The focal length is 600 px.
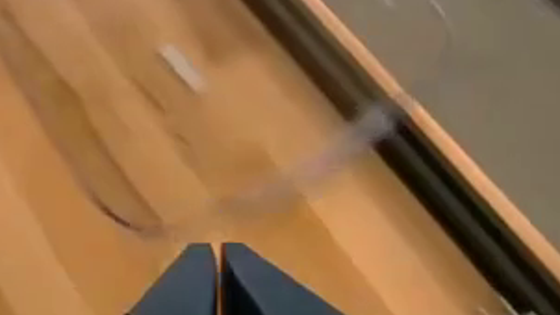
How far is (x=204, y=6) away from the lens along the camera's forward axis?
38.9 cm

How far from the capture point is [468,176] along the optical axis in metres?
0.346

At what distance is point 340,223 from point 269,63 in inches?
4.26

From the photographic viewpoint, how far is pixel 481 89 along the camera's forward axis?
57.30 inches

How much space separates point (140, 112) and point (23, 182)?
0.260 ft

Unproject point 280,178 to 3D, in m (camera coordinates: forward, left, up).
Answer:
(0.346, 0.001, -0.012)

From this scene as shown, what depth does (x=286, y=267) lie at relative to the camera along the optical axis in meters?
0.324

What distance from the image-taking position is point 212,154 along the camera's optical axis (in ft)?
1.133

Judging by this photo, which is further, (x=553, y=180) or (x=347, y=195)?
(x=553, y=180)

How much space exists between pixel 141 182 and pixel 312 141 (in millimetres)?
102

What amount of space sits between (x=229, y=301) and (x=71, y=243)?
23.8 cm

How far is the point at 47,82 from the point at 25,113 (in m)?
0.025

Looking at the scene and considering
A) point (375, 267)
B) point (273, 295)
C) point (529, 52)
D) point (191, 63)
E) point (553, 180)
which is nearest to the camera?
point (273, 295)

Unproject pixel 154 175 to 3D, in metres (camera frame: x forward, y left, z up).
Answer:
(0.334, 0.071, -0.010)

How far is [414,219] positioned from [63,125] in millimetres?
205

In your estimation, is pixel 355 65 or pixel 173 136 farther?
pixel 355 65

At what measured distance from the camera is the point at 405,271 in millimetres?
334

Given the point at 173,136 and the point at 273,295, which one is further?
the point at 173,136

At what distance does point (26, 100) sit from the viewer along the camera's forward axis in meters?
0.341

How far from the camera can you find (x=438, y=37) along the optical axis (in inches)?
59.14

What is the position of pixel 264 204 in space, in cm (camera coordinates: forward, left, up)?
(33.7, 1.0, -2.6)

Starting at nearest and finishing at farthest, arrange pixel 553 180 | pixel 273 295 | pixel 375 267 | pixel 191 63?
pixel 273 295 < pixel 375 267 < pixel 191 63 < pixel 553 180

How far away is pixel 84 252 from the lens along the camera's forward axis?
0.309 m
